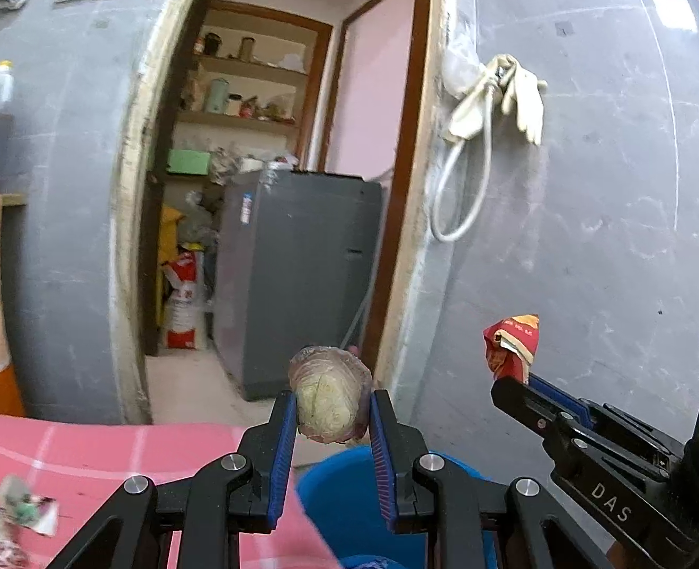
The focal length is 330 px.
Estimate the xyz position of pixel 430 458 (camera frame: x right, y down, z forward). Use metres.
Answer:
(0.022, 0.044, 0.074)

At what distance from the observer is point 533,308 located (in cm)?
66.2

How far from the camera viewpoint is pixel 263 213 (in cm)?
98.6

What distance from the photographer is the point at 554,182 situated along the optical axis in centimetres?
61.3

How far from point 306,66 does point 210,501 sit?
2253mm

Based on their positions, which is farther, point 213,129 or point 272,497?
point 213,129

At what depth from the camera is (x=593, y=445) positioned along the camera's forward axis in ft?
0.301

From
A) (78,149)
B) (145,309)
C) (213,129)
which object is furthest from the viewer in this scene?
(213,129)

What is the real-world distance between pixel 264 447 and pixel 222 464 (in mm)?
14

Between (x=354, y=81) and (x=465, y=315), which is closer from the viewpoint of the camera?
(x=465, y=315)

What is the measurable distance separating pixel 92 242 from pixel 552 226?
0.952m

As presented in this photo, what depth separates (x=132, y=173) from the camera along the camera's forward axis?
496 millimetres

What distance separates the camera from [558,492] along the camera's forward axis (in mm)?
504

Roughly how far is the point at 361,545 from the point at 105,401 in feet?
2.024

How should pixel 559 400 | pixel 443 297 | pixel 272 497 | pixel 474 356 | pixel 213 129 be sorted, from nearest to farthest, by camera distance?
1. pixel 272 497
2. pixel 559 400
3. pixel 474 356
4. pixel 443 297
5. pixel 213 129

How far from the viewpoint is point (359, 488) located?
1.344 feet

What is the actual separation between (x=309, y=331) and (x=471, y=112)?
2.956ft

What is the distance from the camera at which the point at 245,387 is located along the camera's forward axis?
1106 mm

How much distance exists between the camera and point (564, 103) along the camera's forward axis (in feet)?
1.830

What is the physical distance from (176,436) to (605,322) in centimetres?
73.4

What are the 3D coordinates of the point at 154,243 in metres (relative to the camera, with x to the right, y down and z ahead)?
(-0.835, -0.196, 1.219)

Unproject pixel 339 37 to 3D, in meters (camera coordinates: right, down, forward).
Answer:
(-0.034, -1.583, 1.639)

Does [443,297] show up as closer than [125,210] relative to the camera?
No
